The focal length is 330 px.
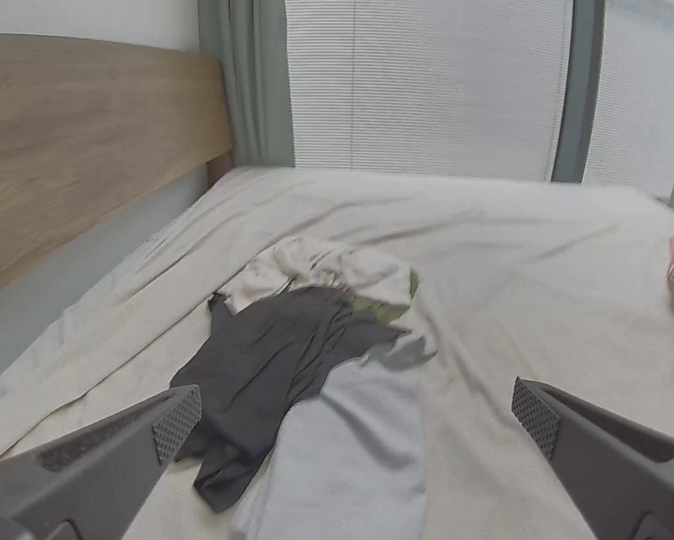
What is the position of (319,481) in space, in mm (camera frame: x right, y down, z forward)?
(-18, 204, 299)

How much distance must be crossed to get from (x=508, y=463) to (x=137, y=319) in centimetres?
57.2

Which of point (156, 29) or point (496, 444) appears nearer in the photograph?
point (496, 444)

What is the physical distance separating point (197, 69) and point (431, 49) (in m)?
0.97

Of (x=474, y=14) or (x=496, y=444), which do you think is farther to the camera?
(x=474, y=14)

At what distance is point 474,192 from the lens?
1.16 m

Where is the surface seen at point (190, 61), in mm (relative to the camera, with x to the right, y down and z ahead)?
(-505, -685, 933)

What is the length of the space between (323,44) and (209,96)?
1.807 feet

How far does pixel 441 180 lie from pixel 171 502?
4.285 feet

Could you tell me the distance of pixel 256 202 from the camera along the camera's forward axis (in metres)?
0.99

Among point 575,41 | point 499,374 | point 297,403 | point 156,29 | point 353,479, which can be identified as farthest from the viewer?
point 575,41

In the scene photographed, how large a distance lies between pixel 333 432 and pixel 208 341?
20.7 cm

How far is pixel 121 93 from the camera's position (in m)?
0.64

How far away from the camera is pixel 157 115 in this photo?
800 millimetres

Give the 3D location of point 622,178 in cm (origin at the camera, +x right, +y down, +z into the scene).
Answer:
(146.7, -42.4, 132.3)

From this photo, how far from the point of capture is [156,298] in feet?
1.86

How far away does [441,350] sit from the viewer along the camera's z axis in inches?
19.39

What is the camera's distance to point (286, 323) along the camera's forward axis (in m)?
0.47

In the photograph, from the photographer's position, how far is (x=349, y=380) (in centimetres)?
41.0

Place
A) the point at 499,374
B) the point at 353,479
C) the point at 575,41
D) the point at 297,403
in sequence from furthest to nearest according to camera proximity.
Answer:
the point at 575,41 → the point at 499,374 → the point at 297,403 → the point at 353,479

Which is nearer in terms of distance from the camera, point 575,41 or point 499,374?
point 499,374

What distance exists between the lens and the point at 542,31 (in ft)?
3.70

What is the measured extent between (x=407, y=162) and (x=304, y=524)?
4.752 ft
